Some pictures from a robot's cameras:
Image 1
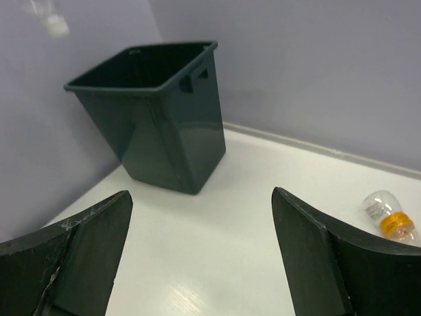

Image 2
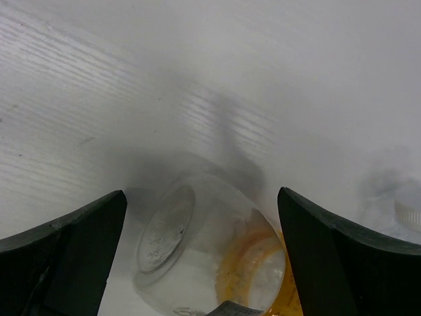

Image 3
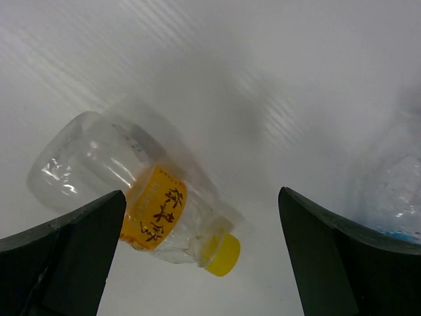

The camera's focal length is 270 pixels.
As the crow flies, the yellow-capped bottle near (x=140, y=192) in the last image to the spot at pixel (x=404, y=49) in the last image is 203 mm.
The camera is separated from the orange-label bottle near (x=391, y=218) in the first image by 514 mm.
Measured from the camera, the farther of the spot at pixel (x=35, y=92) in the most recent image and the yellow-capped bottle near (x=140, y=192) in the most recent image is the spot at pixel (x=35, y=92) in the most recent image.
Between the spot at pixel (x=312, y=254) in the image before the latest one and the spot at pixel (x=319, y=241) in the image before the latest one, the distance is 9 mm.
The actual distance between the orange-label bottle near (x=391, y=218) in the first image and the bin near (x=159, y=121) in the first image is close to 502 mm.
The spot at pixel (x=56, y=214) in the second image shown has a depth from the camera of 153 mm.
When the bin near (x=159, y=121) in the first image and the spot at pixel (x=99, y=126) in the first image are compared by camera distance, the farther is the spot at pixel (x=99, y=126) in the first image.
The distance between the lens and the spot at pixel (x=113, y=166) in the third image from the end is 956 mm.
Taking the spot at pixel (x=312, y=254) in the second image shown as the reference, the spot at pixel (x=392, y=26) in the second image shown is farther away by 67 mm.
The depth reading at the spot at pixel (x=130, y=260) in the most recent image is 237 mm.
